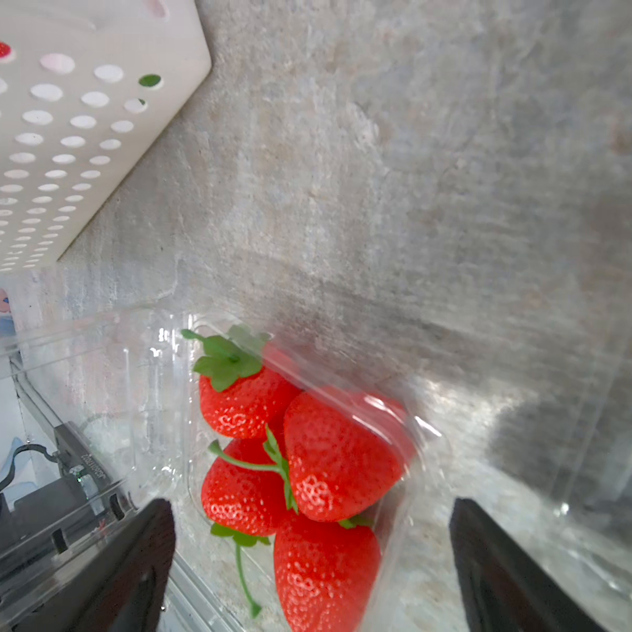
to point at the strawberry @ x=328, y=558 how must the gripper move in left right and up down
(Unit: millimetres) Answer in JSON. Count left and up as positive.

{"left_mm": -3, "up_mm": -34}

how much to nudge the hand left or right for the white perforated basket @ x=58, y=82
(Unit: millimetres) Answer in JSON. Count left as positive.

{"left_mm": 89}

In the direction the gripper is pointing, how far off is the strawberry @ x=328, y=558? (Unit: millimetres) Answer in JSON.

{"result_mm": 11}

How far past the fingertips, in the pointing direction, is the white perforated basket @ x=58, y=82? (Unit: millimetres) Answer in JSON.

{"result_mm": 77}

